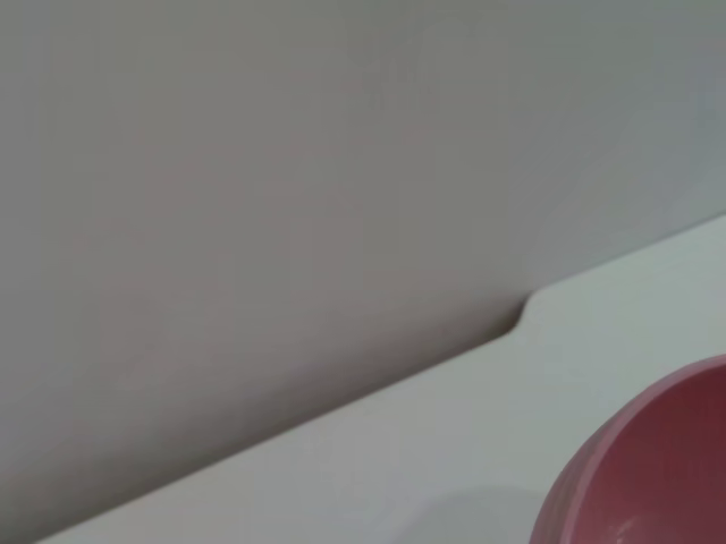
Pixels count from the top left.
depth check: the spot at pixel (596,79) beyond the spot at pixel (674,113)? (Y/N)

N.

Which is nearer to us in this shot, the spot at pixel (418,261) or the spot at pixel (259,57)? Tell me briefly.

The spot at pixel (259,57), it seems.

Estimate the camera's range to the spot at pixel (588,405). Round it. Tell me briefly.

It's about 39 cm away.

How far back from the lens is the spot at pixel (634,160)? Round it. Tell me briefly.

Estimated at 43 cm.

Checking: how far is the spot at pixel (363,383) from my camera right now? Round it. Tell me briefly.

I'd estimate 43 cm.

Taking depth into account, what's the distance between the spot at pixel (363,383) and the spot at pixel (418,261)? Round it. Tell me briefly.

Just about 10 cm.

